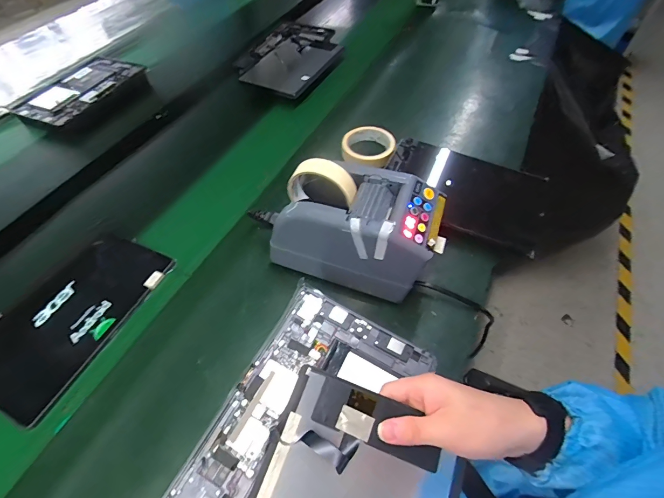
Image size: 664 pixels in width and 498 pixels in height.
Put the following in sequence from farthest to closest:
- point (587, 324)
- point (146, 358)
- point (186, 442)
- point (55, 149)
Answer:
point (587, 324) > point (55, 149) > point (146, 358) > point (186, 442)

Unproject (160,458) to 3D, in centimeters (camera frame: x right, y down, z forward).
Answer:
(-18.8, 23.0, 38.7)

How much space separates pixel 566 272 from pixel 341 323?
1.25m

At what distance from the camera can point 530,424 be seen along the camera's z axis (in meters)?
0.30

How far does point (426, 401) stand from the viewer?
1.027 ft

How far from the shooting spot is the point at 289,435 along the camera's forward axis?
30.4 centimetres

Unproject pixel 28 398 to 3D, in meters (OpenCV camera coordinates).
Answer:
(-0.361, 0.177, 0.419)

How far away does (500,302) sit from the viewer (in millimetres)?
1253

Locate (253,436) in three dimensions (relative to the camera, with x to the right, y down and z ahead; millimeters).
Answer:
(-75, 178, 335)

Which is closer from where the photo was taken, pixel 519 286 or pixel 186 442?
pixel 186 442

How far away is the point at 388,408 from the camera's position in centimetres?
31.6

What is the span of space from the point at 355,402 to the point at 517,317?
1.10m

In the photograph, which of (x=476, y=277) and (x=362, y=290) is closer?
(x=362, y=290)

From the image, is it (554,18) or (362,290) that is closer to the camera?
(362,290)

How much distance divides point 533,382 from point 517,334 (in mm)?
160

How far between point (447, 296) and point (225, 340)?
305 millimetres

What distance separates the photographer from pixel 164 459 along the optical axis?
0.39m

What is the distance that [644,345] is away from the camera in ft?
3.73

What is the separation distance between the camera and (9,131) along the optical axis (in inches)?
29.72

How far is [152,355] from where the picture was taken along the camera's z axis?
0.44 m

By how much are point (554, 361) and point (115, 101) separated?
56.20 inches

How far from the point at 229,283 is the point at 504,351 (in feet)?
3.30

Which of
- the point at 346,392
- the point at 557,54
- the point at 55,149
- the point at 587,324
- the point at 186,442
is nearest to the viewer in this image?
the point at 346,392
